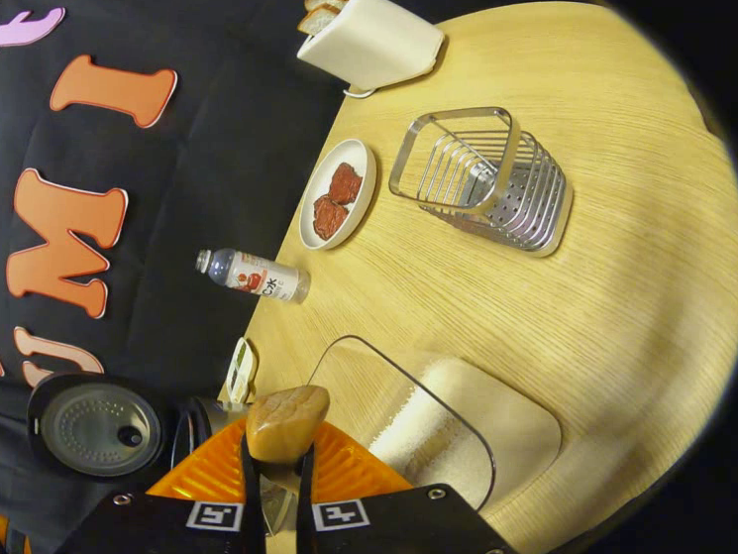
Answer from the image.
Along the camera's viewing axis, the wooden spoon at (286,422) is 89 mm out.
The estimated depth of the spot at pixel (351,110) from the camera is 544 mm.
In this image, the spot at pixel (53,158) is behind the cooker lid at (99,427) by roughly 86 mm.
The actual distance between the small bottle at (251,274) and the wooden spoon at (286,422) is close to 384 mm.
